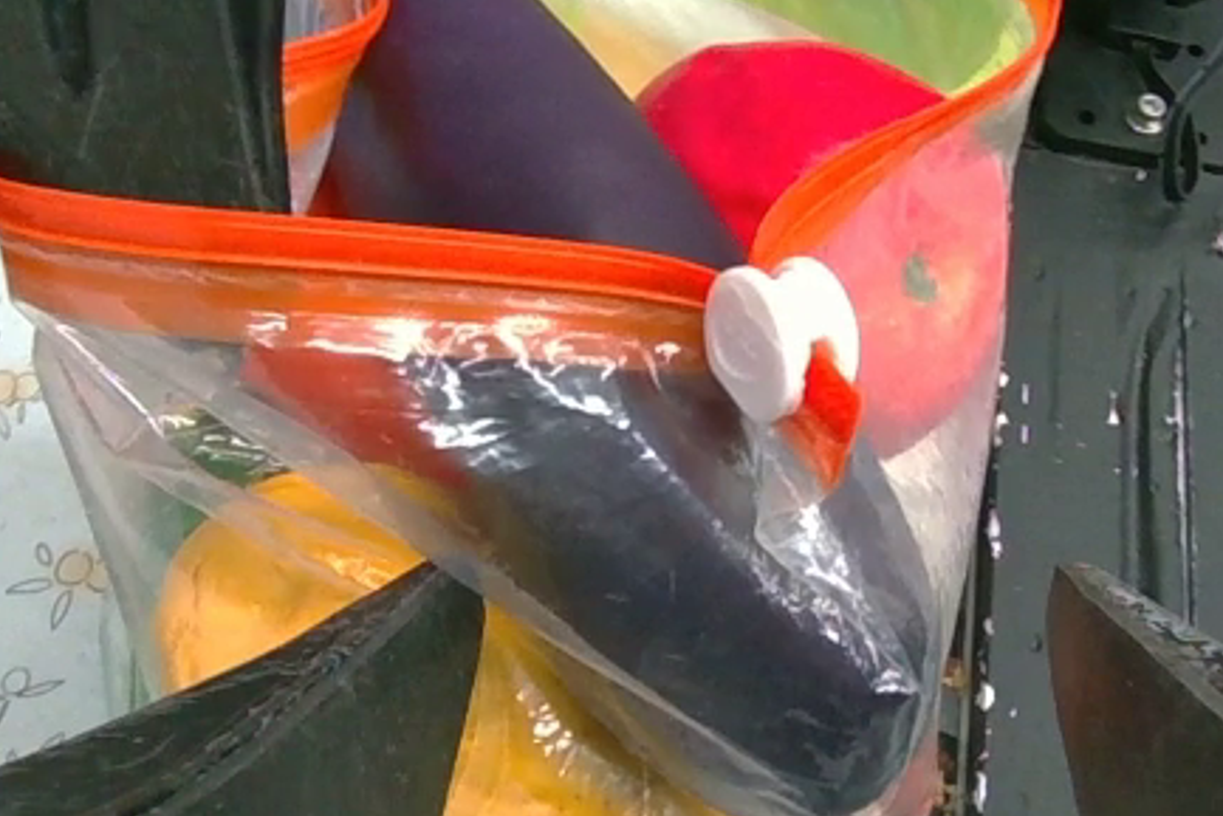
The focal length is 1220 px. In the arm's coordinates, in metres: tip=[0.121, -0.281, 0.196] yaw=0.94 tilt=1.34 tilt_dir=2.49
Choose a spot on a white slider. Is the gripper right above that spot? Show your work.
White slider: pixel (775, 312)
Spot straight below the gripper: (759, 591)
Gap right in the picture: about -0.003 m
Gap up in the picture: about 0.015 m
Picture right, in the arm's axes = (cos(yaw), sin(yaw)) = (cos(0.94), sin(0.94)) = (0.590, 0.808)
Picture up, in the arm's axes = (-sin(yaw), cos(yaw)) = (-0.808, 0.590)
Move = gap right * picture right + gap up * picture up = -0.003 * (0.590, 0.808) + 0.015 * (-0.808, 0.590) = (-0.014, 0.006) m
New position = tip + move = (0.121, -0.281) + (-0.014, 0.006) = (0.107, -0.275) m
Distance to move = sqrt((-0.014)^2 + 0.006^2) = 0.015 m
Lined up (within 0.02 m)? 0.015 < 0.02, so yes
